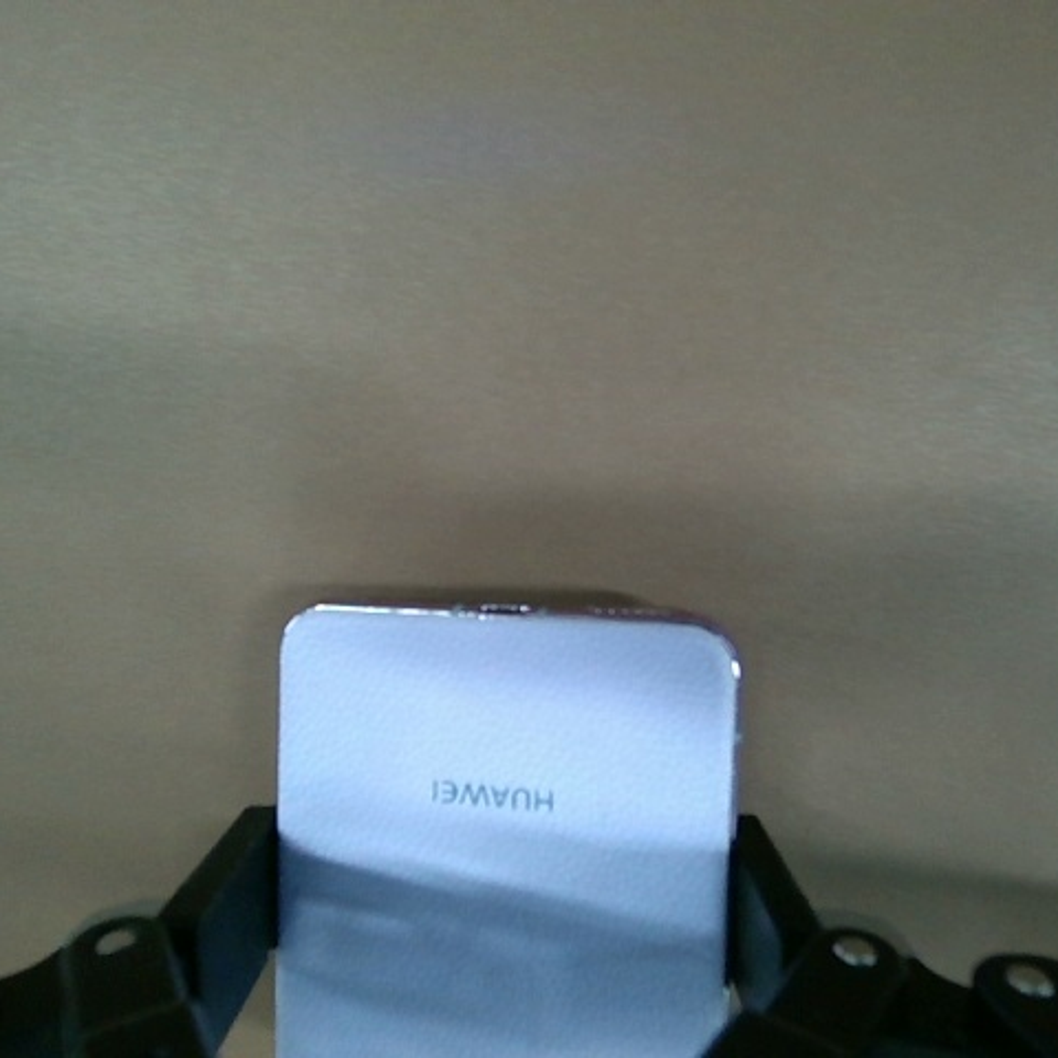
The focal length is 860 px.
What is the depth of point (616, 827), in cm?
13.3
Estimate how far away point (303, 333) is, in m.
0.148
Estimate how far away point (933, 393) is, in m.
0.150
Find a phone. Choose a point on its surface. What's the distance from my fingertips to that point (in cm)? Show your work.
Where the fingertips would meet: at (511, 843), depth: about 16.4 cm
Phone: at (505, 772), depth: about 13.6 cm
Ahead = object depth - fingertip depth = 13.6 - 16.4 = -2.8 cm
Right of the fingertips: about 0.1 cm
Down from the fingertips: about -2.2 cm
Total distance = sqrt(ahead^2 + right^2 + down^2) = sqrt((-2.8)^2 + 0.1^2 + (-2.2)^2) = 3.6 cm
